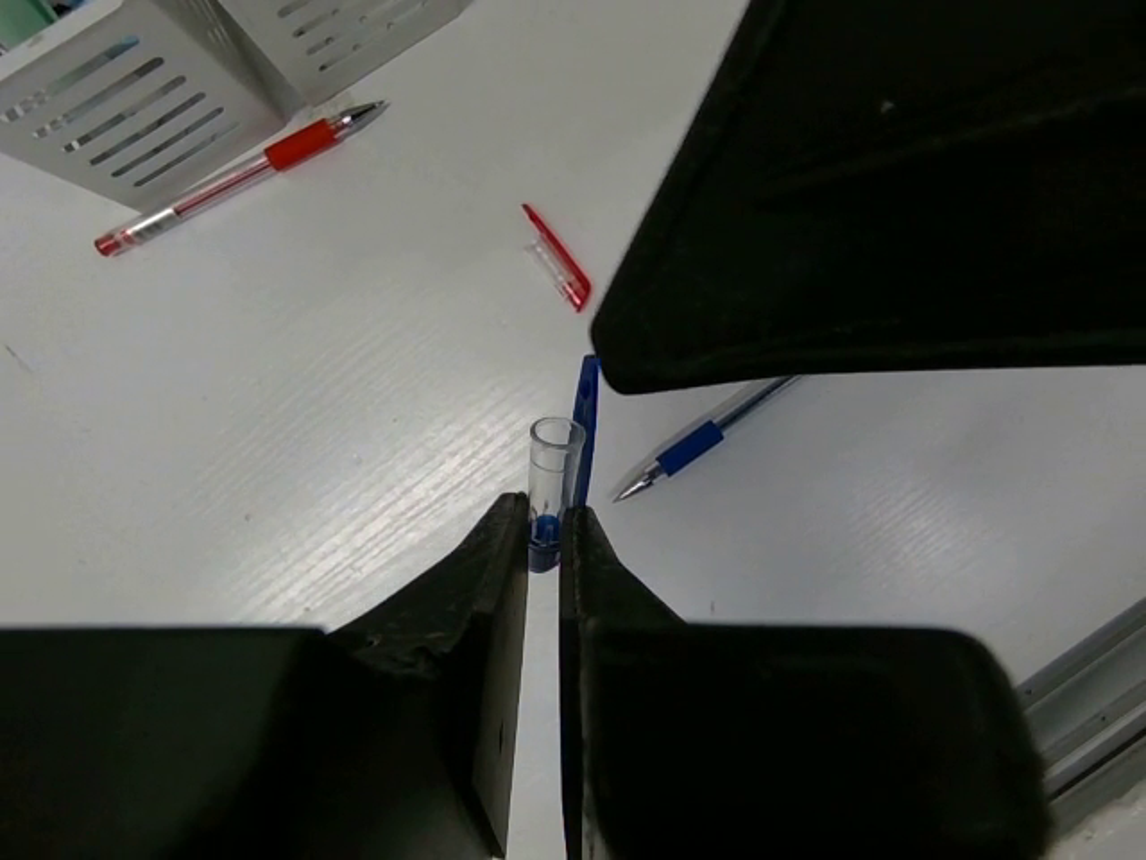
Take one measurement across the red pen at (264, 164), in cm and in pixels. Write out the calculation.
Physical size ≈ 13.8 cm
Edges: (98, 250), (385, 103)
Size in the image = √((385 - 98)² + (250 - 103)²) = 322 px
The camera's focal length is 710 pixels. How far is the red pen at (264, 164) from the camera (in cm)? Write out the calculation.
Depth = focal length × physical size / size in the image = 710 × 13.8 / 322 = 30.4 cm
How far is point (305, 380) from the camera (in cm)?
30.5
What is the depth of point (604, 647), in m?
0.034
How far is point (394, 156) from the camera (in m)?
0.301
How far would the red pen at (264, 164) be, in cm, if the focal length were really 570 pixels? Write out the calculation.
Depth = focal length × physical size / size in the image = 570 × 13.8 / 322 = 24.4 cm
